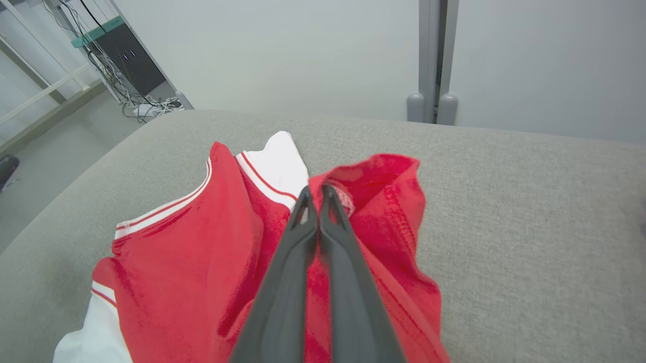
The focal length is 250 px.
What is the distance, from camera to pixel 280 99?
2.583ft

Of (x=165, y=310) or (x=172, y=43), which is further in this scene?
(x=172, y=43)

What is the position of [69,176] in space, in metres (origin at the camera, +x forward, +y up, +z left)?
(1.435, 0.017, 1.533)

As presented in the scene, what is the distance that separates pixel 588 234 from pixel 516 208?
5.0cm

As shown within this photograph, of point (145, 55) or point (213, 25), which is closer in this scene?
point (213, 25)

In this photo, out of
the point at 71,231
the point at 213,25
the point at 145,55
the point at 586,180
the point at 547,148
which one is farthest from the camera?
the point at 145,55

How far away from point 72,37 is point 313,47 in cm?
194.4

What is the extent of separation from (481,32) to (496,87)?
11.5cm

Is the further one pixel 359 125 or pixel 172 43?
pixel 172 43

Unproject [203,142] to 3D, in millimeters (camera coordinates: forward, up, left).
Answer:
(421, 63, 204)

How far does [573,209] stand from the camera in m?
0.196

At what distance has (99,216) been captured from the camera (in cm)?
35.7

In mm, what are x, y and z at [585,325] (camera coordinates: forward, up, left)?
(145, -93, -166)

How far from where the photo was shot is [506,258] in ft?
0.601

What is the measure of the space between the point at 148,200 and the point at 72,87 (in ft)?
9.616

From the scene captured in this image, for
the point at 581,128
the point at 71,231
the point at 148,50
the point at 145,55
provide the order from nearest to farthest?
the point at 71,231, the point at 581,128, the point at 148,50, the point at 145,55

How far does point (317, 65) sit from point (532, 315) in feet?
2.054

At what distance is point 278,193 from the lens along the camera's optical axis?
0.271 m

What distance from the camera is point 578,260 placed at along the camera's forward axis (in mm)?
170

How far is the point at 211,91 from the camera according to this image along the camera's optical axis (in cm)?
92.6

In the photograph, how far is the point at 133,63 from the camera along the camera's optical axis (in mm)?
1719

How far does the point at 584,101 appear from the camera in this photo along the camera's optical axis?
1.370 feet
